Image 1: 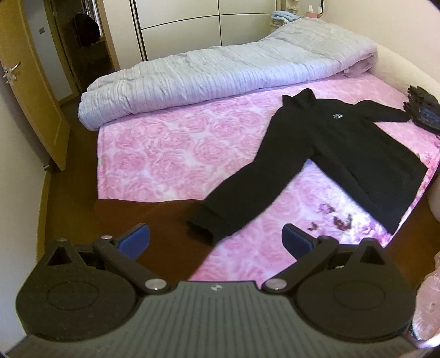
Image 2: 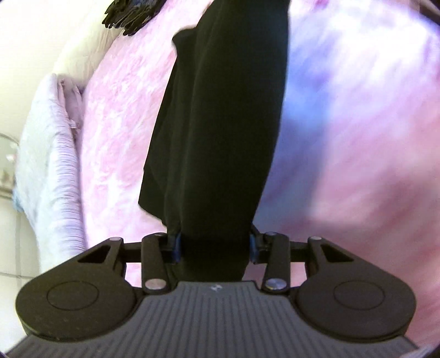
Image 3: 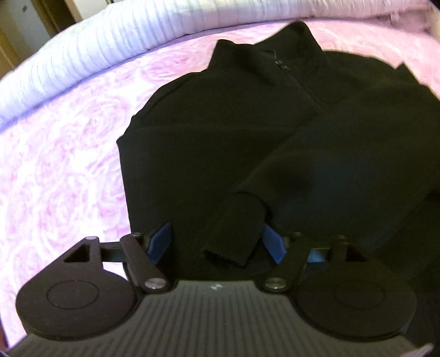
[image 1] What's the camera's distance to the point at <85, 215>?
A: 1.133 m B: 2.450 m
A
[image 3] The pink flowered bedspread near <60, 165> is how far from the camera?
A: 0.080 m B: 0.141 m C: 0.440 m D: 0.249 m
D
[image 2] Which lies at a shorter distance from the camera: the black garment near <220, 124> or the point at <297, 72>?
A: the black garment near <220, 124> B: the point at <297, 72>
A
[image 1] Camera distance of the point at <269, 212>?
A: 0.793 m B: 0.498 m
B
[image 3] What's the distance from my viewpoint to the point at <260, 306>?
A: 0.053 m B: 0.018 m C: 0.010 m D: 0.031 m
A
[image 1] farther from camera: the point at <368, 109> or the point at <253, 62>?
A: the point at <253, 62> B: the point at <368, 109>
A
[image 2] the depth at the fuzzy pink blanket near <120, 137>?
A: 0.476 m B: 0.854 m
A
